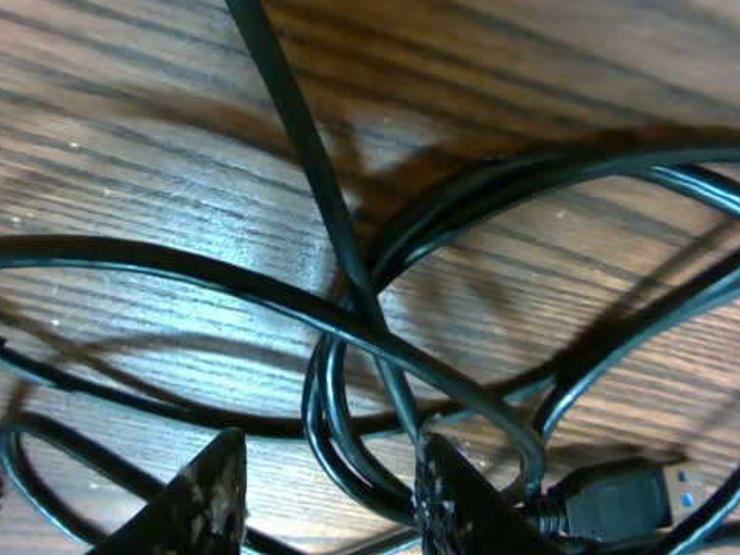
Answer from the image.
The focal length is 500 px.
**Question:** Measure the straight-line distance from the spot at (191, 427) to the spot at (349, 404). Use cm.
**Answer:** They're about 4.1cm apart.

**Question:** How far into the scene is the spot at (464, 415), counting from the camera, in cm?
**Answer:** Its depth is about 12.0cm.

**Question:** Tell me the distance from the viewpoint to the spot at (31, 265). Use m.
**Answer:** 0.087m from the camera.

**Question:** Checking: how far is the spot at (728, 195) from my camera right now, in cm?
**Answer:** Around 8.7cm.

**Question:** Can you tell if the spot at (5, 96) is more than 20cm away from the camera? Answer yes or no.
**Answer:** No.

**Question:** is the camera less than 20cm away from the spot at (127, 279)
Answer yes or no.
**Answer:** Yes.

